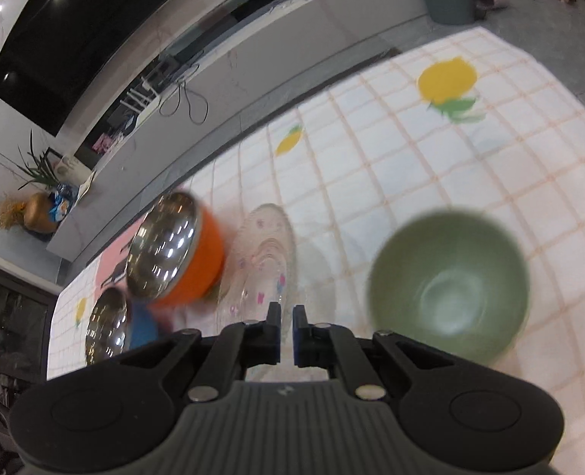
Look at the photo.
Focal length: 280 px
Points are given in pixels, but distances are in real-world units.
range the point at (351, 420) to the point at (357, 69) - 124.2 centimeters
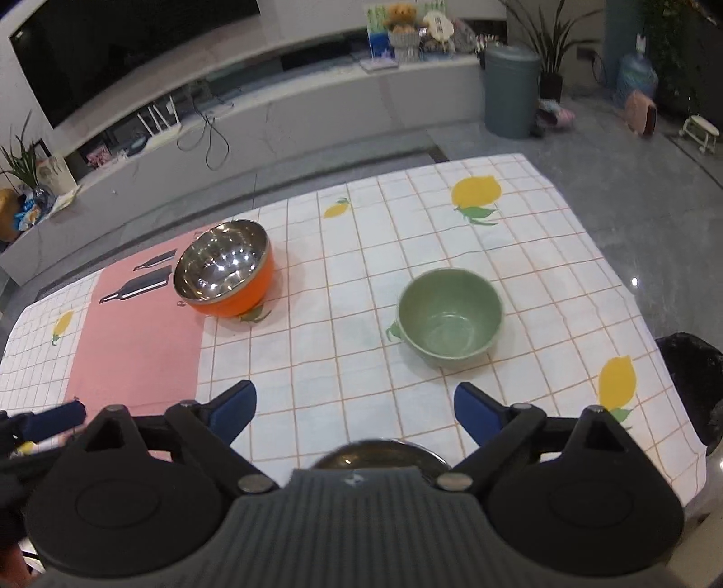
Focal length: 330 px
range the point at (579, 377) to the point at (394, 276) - 24.1 centimeters
